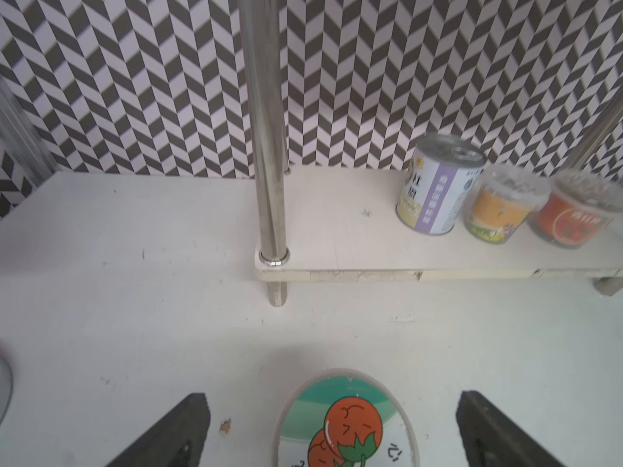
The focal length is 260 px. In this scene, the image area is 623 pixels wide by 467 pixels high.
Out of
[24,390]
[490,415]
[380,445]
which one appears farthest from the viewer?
[24,390]

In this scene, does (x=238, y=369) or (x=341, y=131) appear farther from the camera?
(x=341, y=131)

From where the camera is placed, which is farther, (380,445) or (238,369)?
(238,369)

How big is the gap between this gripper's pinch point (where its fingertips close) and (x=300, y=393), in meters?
0.074

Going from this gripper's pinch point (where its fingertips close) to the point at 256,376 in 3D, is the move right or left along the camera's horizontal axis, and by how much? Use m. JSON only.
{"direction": "left", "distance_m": 0.055}

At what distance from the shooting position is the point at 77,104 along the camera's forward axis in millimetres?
417

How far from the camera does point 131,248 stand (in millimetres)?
346

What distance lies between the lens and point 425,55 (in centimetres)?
40.3

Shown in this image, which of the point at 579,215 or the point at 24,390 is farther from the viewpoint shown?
the point at 579,215

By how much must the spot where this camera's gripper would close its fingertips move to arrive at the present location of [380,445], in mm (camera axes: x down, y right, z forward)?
(55, 35, 47)

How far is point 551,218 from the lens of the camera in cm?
30.6

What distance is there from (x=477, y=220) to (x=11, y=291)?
52.4 centimetres

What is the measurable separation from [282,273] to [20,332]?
0.259m

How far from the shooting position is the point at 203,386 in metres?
0.233

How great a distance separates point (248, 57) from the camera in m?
0.160

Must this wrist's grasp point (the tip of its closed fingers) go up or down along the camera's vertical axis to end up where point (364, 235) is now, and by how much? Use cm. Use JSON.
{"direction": "up", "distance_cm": 5.3}

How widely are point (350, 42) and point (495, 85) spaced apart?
0.824 feet

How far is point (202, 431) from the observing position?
87 mm

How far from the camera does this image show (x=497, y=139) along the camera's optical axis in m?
0.489

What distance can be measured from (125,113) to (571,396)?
664 millimetres

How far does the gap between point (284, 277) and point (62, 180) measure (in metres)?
0.417

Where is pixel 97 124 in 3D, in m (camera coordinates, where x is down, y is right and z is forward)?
(-0.159, -0.335, 0.436)

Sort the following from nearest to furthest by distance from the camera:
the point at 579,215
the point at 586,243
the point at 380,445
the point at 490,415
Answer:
the point at 490,415 → the point at 380,445 → the point at 579,215 → the point at 586,243

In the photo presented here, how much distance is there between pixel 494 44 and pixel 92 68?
583 mm

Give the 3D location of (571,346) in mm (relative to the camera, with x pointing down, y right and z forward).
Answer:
(121, 301, 283)

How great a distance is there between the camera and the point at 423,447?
20.8 centimetres

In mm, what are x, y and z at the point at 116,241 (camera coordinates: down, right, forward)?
(12, -254, 351)
